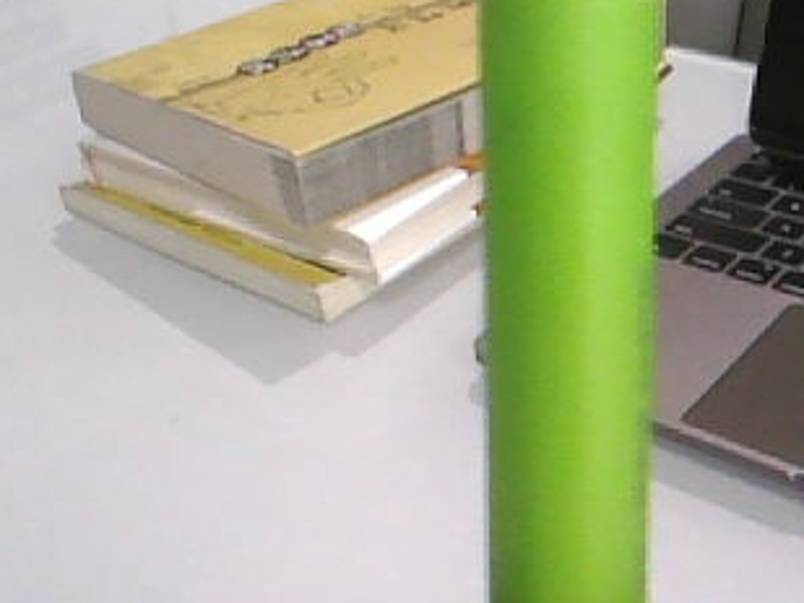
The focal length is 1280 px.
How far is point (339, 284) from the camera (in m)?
0.47
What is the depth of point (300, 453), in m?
0.42
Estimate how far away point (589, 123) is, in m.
0.09
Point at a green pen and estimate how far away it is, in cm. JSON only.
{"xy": [568, 9], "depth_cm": 9.0}
